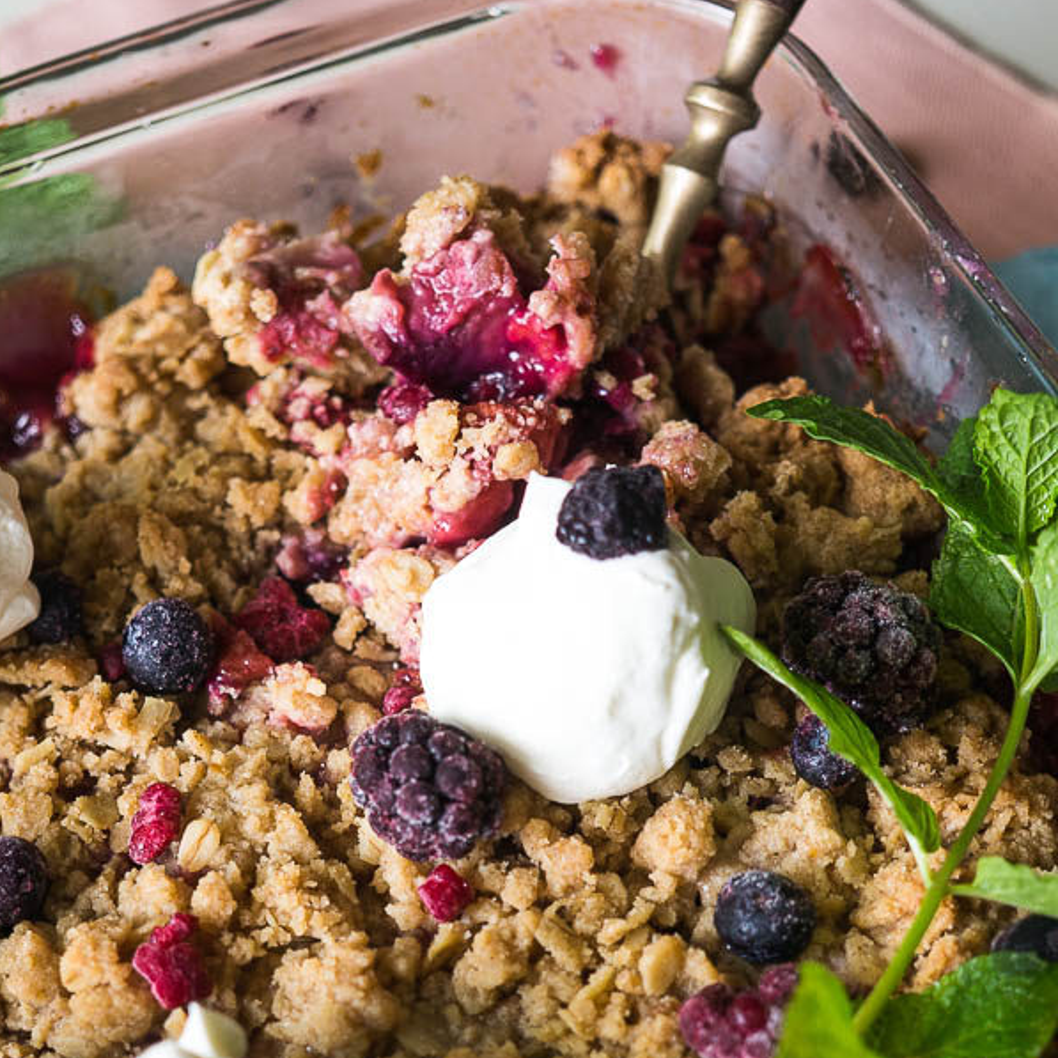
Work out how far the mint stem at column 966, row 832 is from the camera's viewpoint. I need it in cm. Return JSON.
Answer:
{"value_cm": 34.7}
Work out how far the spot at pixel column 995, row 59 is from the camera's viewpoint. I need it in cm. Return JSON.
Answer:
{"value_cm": 49.2}
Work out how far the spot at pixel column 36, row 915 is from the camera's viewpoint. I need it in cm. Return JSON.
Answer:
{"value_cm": 36.6}
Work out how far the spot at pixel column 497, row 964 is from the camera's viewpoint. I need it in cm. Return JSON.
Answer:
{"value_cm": 35.2}
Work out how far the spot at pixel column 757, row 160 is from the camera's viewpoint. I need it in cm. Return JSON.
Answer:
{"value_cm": 43.5}
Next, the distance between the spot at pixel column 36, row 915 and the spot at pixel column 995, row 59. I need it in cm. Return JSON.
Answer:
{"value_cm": 25.8}
